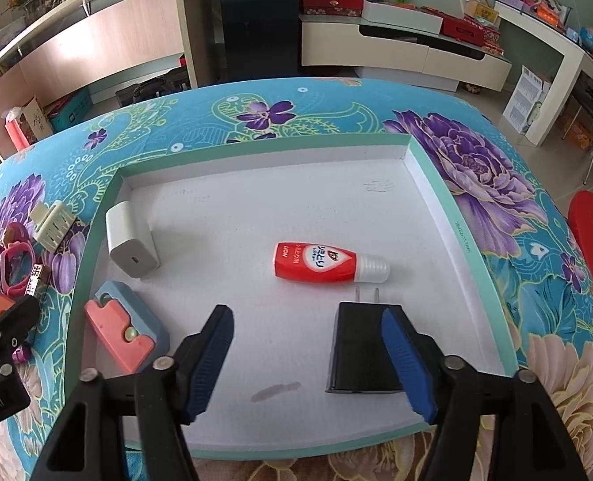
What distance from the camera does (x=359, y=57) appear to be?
105.7 cm

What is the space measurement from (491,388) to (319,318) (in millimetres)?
120

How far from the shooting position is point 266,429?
132mm

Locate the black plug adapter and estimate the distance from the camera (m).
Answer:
(358, 347), 0.133 m

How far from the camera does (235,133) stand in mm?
275

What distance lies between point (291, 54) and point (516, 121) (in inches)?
52.97

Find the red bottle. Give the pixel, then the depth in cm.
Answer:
[321, 262], 16.8 cm

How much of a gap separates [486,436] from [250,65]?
4.400ft

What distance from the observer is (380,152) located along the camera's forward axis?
0.24 m

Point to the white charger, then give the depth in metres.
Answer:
(130, 241), 0.157 metres

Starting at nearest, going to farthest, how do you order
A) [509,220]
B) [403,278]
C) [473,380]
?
[473,380] → [403,278] → [509,220]

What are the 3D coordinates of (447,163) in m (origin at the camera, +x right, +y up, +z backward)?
(0.161, 0.083, -0.250)

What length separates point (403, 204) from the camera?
0.725 feet

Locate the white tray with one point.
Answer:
[462,219]

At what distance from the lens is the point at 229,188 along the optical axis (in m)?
0.23

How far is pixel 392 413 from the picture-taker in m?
0.13

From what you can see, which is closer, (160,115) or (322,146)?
(322,146)

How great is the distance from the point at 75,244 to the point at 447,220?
0.35m

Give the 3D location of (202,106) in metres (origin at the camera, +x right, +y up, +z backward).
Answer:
(-0.123, 0.173, -0.305)

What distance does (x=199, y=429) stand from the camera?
131mm

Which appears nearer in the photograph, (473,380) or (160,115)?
(473,380)
